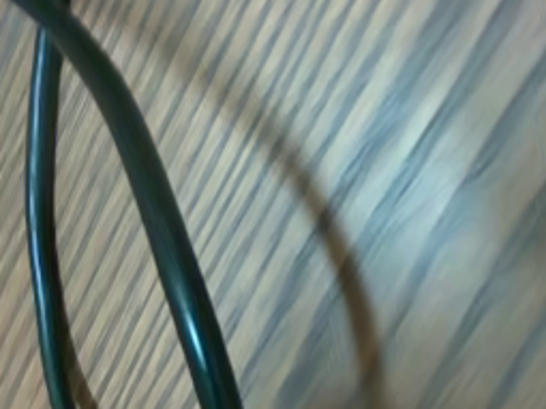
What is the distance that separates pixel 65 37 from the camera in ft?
0.424

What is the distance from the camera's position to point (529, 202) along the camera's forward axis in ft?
0.394

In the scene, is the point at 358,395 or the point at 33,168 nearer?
the point at 358,395

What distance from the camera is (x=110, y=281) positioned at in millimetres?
147

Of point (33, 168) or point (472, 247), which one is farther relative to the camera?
point (33, 168)

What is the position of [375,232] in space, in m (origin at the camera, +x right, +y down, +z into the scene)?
(0.019, 0.005, 0.129)

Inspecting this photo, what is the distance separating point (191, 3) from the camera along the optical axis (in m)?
0.142

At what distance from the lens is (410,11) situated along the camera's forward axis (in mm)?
128

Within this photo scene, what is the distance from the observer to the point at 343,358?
0.130 m

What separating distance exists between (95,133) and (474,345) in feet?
0.288

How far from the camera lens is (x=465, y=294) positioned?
123mm

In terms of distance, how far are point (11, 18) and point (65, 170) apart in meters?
0.036

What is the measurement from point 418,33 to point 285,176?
0.035m

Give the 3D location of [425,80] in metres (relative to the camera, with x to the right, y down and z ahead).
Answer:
(0.027, -0.022, 0.126)

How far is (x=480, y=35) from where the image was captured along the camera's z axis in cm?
12.4

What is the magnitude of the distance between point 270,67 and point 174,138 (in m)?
0.024

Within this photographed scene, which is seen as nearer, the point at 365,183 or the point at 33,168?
the point at 365,183

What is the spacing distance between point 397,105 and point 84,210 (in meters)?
0.069

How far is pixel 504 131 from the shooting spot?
0.400 ft

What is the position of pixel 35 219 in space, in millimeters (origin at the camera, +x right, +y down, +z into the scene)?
(-52, 3, 150)

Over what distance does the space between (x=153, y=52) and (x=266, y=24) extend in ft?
0.081
